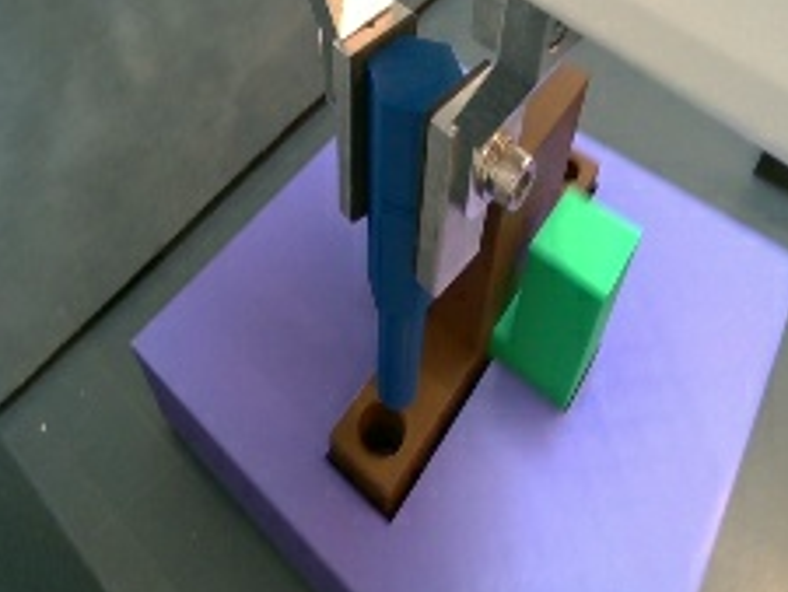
- Turned upside down by a half turn, would the image show the green block at <551, 334> in its left half? Return JSON.
- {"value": "yes"}
- After a vertical flip (top swapped with bottom), which half of the image would the green block at <551, 334> be in, left or right? Return JSON.
- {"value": "right"}
